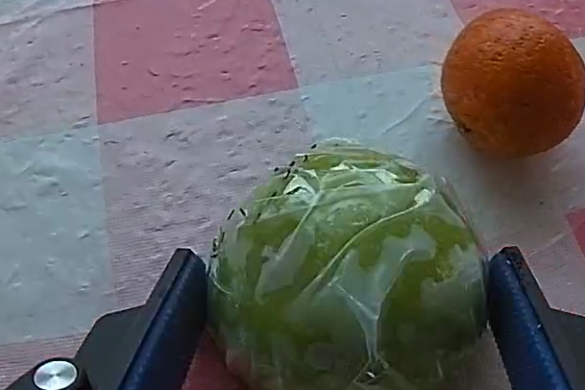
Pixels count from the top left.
To fit around the orange fruit near <513, 78>, the fingers should spread 3 centimeters.
